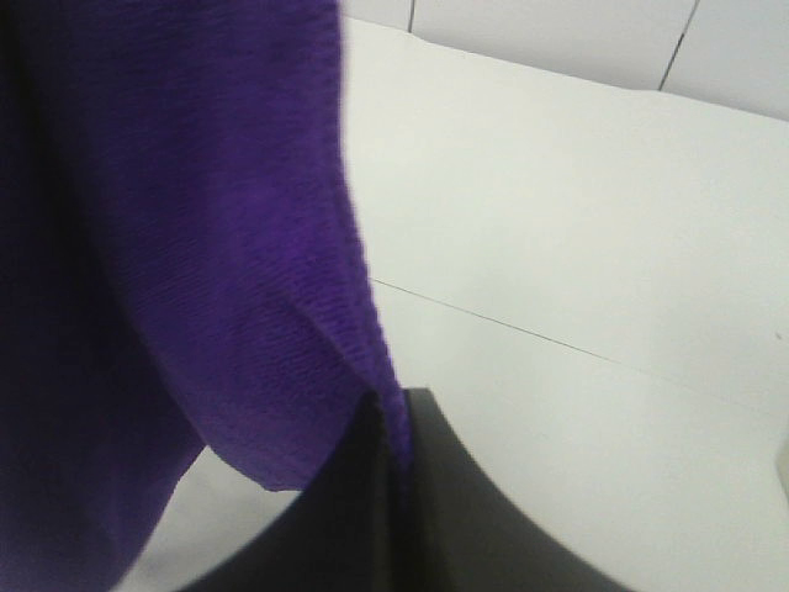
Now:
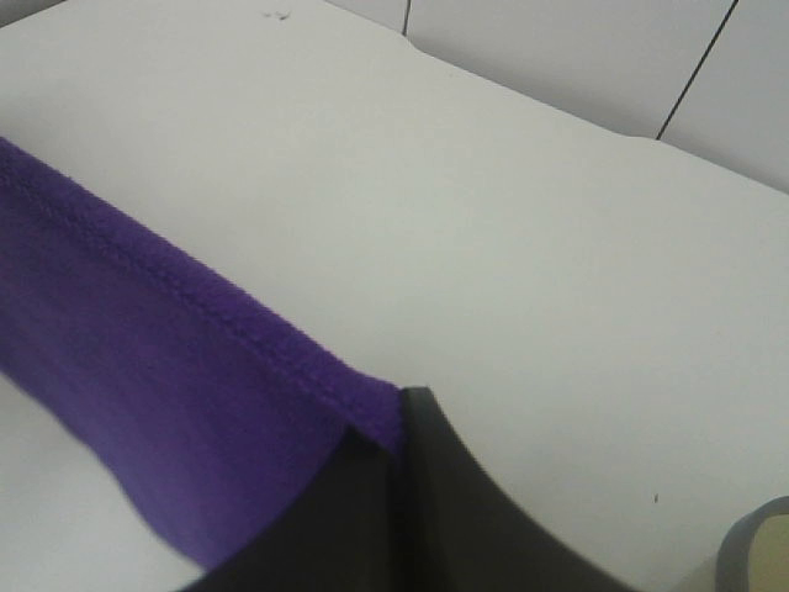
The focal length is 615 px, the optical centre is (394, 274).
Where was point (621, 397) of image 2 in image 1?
out of view
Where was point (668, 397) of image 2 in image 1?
out of view
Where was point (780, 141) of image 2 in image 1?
out of view
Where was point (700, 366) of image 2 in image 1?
out of view
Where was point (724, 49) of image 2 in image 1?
out of view
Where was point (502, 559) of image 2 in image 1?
on the gripper
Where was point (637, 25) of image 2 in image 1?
out of view
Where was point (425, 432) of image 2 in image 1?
on the gripper
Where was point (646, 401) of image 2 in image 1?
out of view
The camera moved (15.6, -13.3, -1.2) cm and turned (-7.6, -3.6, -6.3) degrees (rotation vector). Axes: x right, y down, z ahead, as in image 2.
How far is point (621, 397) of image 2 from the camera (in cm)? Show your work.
In image 1: out of view, so can't triangulate
Estimated depth ≈ 43.6 cm
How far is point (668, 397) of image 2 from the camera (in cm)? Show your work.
In image 1: out of view, so can't triangulate
Estimated depth ≈ 44.0 cm
